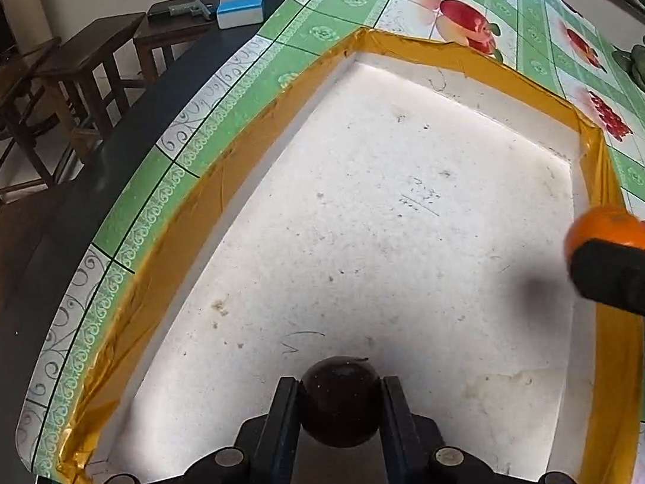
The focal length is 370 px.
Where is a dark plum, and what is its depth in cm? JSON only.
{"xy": [339, 400], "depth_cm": 10.9}
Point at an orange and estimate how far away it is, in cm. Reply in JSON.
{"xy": [608, 228], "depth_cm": 9.1}
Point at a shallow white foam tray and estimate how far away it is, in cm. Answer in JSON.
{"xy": [475, 190], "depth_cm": 19.4}
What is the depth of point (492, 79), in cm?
19.9
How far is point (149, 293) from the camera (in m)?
0.117
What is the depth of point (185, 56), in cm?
23.5
